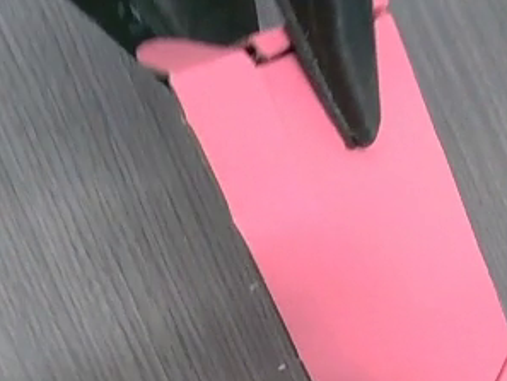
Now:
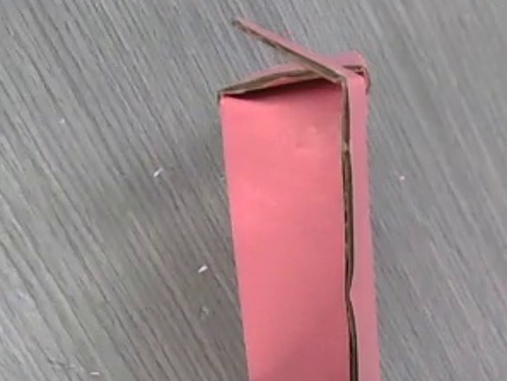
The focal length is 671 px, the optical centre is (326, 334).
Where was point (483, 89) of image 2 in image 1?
[497, 252]
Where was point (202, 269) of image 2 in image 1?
[281, 366]
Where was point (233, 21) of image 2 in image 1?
hidden
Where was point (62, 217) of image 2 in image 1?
[176, 313]
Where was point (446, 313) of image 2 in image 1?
out of view
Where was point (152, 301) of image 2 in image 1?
out of view
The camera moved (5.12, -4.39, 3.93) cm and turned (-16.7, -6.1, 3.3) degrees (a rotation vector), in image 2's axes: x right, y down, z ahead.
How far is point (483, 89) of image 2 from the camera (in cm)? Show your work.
Match in image 1: (497, 252)
Lens distortion: small
With the camera's turn undone = (497, 252) rotated by (16.7, 6.1, -3.3) degrees = (583, 19)
Parallax in x = 583 - 483 = 100 px
Pixels from centre = 583 - 326 = 257 px
Depth = (focal length * move right - pixels from centre * move ahead) / parallax = (671 * 5.12 - 257 * 3.93) / 100 = (3435.52 - 1010.01) / 100 = 2425.51 / 100 = 24.3 cm
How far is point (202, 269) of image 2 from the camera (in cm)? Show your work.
Match in image 1: (281, 366)
Lens distortion: small
With the camera's turn undone = (281, 366) rotated by (16.7, 6.1, -3.3) degrees = (349, 168)
Parallax in x = 349 - 202 = 147 px
Pixels from centre = 349 - 326 = 23 px
Depth = (focal length * move right - pixels from centre * move ahead) / parallax = (671 * 5.12 - 23 * 3.93) / 147 = (3435.52 - 90.39) / 147 = 3345.13 / 147 = 22.8 cm
